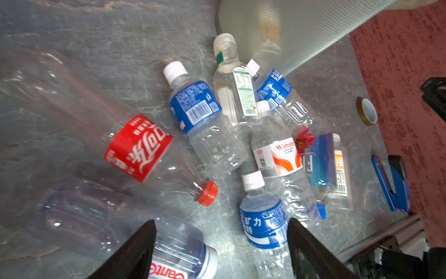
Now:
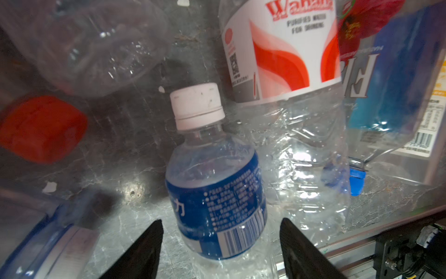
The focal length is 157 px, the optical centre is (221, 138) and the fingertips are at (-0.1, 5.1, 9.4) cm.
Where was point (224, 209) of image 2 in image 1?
[272, 220]
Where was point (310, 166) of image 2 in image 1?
[300, 200]
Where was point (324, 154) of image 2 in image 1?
[304, 195]
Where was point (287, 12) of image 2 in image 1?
[282, 148]
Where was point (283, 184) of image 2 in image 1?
[289, 208]
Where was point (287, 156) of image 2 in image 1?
[289, 197]
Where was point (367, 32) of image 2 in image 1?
[306, 146]
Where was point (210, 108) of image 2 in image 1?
[259, 180]
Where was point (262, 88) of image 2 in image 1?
[278, 171]
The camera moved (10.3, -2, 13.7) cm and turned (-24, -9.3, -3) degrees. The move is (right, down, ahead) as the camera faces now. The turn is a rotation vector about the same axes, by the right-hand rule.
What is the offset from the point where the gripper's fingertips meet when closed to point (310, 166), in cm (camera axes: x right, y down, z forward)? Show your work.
Match in image 1: (300, 200)
Lens distortion: small, but non-square pixels can throw off triangulation
Depth ~ 9.9 cm
Right of the camera ~ 5.6 cm
Down from the camera ~ 1.6 cm
From the fingertips = (right, down, depth) - fingertips = (5.6, 1.6, 9.9) - (-0.1, 5.1, 9.4) = (5.7, -3.5, 0.5) cm
Would closing now pinch that exact spot? no
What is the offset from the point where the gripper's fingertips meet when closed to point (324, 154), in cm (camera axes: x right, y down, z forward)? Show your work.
Match in image 1: (304, 195)
Lens distortion: small, but non-square pixels can throw off triangulation
Depth ~ 9.9 cm
Right of the camera = (x - centre x) * depth / focal length = (324 - 221) * 9.9 / 157 = 6.5 cm
Down from the camera = (y - centre y) * depth / focal length = (154 - 138) * 9.9 / 157 = 1.0 cm
From the fingertips = (right, down, depth) - fingertips = (6.5, 1.0, 9.9) - (-0.1, 5.1, 9.4) = (6.6, -4.1, 0.5) cm
Would closing now pinch that exact spot? no
